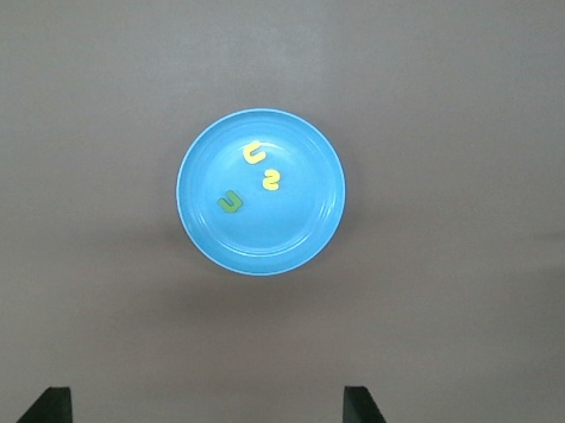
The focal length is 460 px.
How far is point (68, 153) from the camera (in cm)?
55.5
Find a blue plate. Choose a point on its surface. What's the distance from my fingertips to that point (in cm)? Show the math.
Where the fingertips would meet: pixel (209, 396), depth ≈ 16.4 cm
Blue plate: pixel (262, 184), depth ≈ 55.4 cm
Ahead = object depth - fingertip depth = 55.4 - 16.4 = 39.0 cm
Right of the fingertips ≈ 3.9 cm
Down from the fingertips ≈ -10.8 cm
Total distance = √(ahead² + right² + down²) = √(39.0² + 3.9² + (-10.8)²) = 40.7 cm
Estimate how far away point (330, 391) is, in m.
0.61
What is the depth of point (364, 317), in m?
0.59
